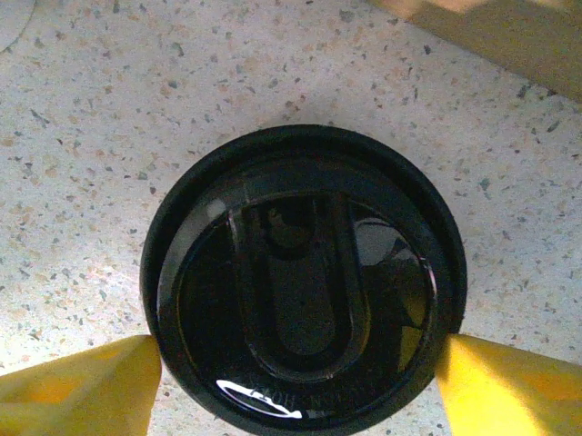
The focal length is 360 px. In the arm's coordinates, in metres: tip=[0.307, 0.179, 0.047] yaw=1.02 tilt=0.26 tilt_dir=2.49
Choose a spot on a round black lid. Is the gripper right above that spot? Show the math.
Round black lid: at (300, 281)
Where the gripper would land: (297, 353)
Error right in the image ≈ 0.001 m
Error up in the image ≈ 0.023 m
Image right, in the arm's axes = (cos(yaw), sin(yaw)) = (cos(1.02), sin(1.02)) = (0.523, 0.852)
Image up, in the arm's axes = (-sin(yaw), cos(yaw)) = (-0.852, 0.523)
Move = error right × image right + error up × image up = 0.001 × (0.523, 0.852) + 0.023 × (-0.852, 0.523) = (-0.019, 0.013) m
Target = tip + move = (0.307, 0.179) + (-0.019, 0.013) = (0.288, 0.192) m
Distance to move = √((-0.019)² + 0.013²) = 0.023 m
Lined up (within 0.02 m)? 0.023 ≥ 0.02, so no
